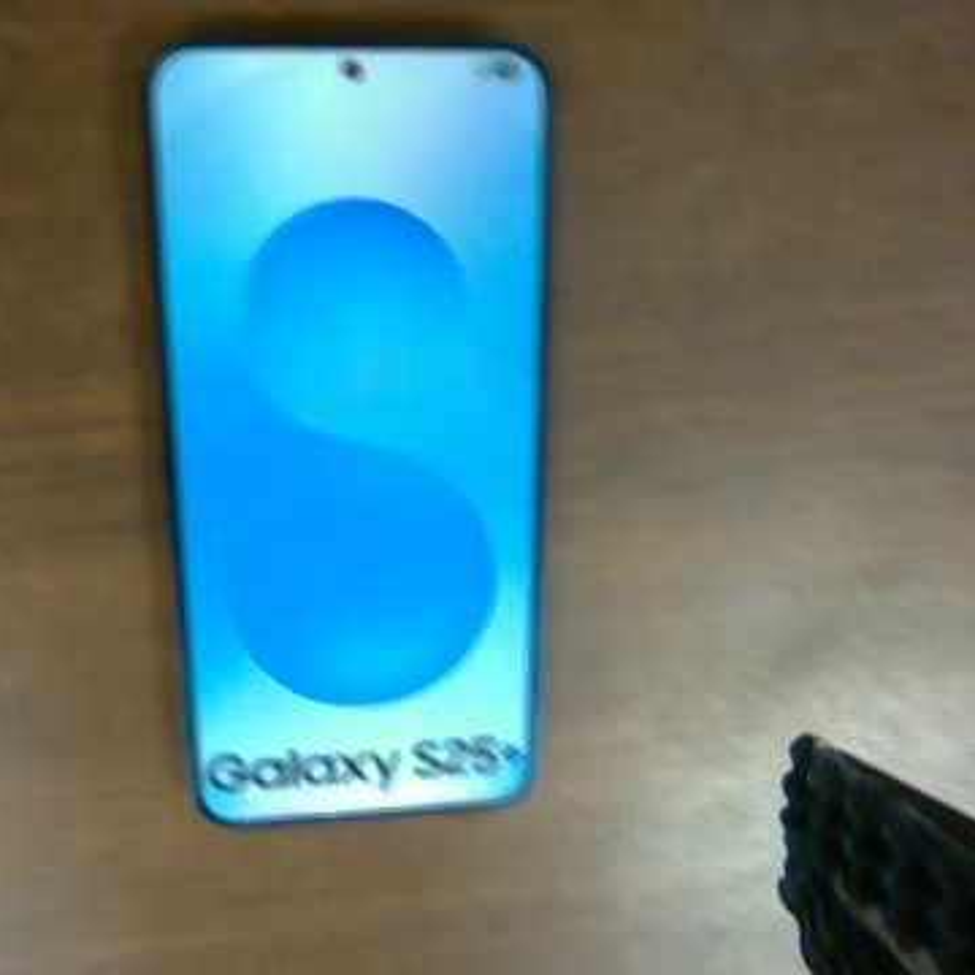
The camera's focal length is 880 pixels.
Operator: How far do I need to slide sideways to line up with the phone at column 345, row 158? Use a full sentence.
Robot: Compared with the fingertips, the phone at column 345, row 158 sits off to the side by 0.6 cm left.
Operator: Question for the scene: gripper goes 5 cm ahead in its facing direction — is the phone at column 345, row 158 still beyond it? Write 1 for yes and 0 for no.
Robot: 1
Operator: Which way, up or down in the wrist camera picture, should the jaws move so they point straight at the phone at column 345, row 158? Use a full sentence.
Robot: To point right at the phone at column 345, row 158, the image-frame shift for the gripper is up.
